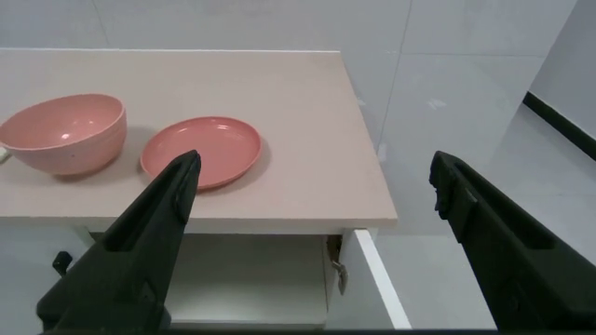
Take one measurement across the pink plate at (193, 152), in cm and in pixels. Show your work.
Actual size ~ 16.9 cm
Opposite edges: (142, 152), (259, 152)
Size in pixels = 259 - 142 = 117 px
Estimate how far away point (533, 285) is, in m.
0.070
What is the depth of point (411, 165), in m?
1.112
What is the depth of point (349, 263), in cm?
41.0
